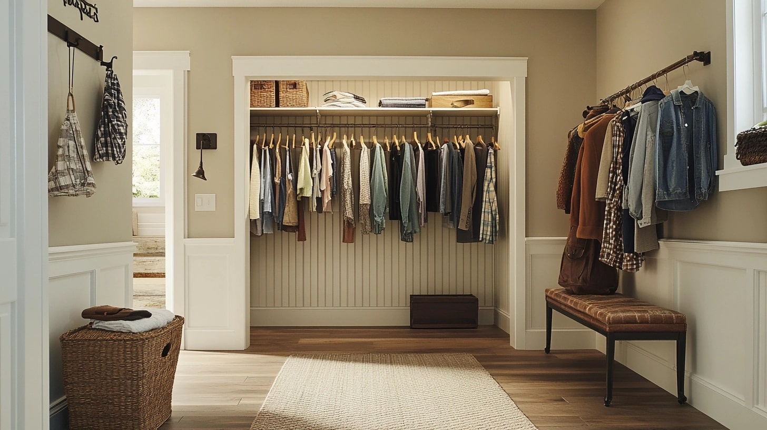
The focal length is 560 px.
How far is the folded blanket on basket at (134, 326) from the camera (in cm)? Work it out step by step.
Edge pixels: (92, 328), (170, 311)
Real size ~ 34.2 cm
Size in pixels = sqrt((170 - 92)**2 + (328 - 311)**2) = 80 px
Depth = focal length * real size / size in pixels = 560 * 34.2 / 80 = 239.4 cm
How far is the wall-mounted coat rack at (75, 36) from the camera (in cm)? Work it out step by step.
Edge pixels: (47, 23), (102, 57)
Real size ~ 30.2 cm
Size in pixels = sqrt((102 - 47)**2 + (57 - 23)**2) = 65 px
Depth = focal length * real size / size in pixels = 560 * 30.2 / 65 = 260.2 cm
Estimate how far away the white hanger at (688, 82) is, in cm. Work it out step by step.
Edge pixels: (683, 66), (694, 91)
Real size ~ 13.8 cm
Size in pixels = sqrt((694 - 683)**2 + (91 - 66)**2) = 27 px
Depth = focal length * real size / size in pixels = 560 * 13.8 / 27 = 286.2 cm
